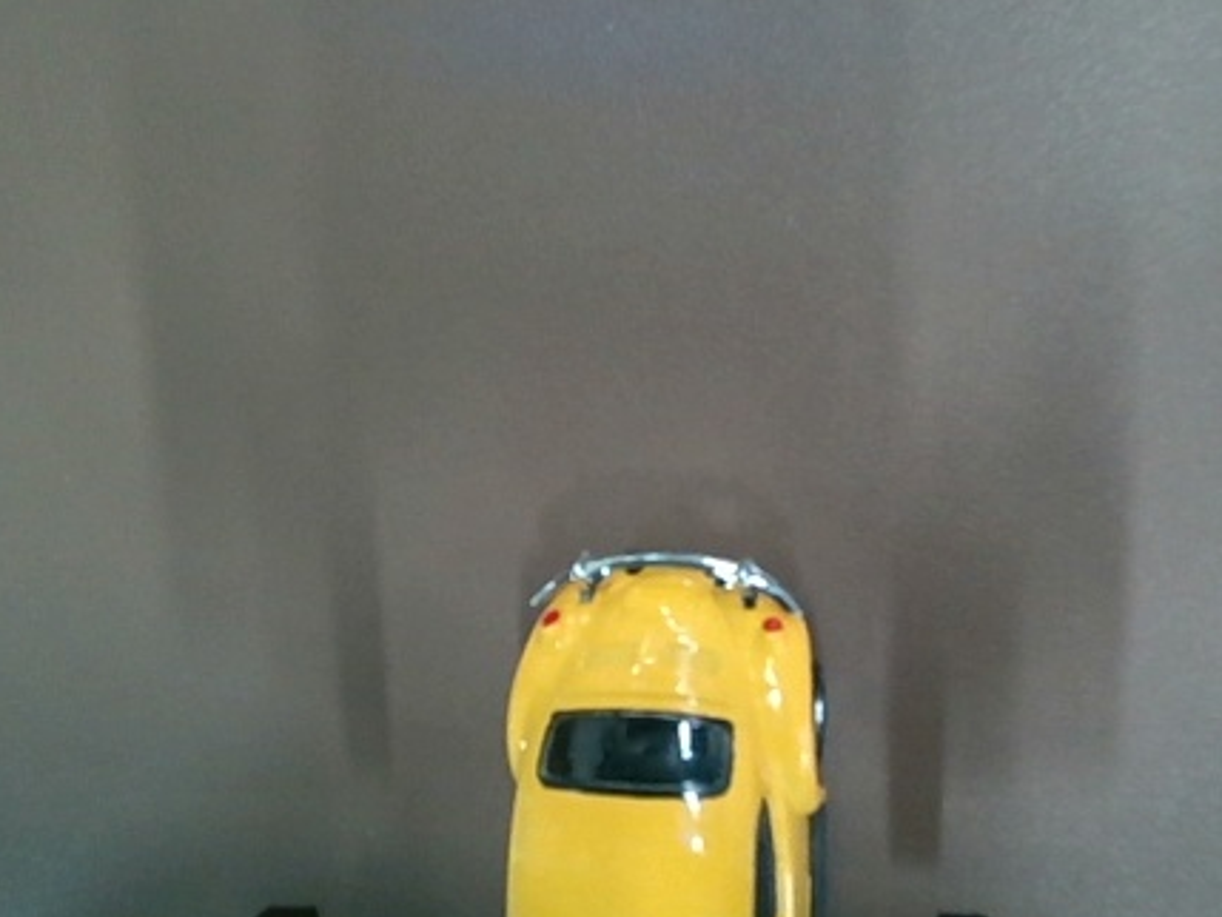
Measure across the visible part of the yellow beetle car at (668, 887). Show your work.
Real span ≈ 4.2 cm
Opposite edges: (508, 887), (810, 887)
Span in pixels = 810 − 508 = 302 px
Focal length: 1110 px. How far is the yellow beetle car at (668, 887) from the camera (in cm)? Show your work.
Depth = focal length × real span / span in pixels = 1110 × 4.2 / 302 = 15.4 cm
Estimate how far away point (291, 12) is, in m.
0.17
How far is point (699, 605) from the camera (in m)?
0.16
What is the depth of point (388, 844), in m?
0.19
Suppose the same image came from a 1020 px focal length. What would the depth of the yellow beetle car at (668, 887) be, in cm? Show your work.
Depth = focal length × real span / span in pixels = 1020 × 4.2 / 302 = 14.2 cm
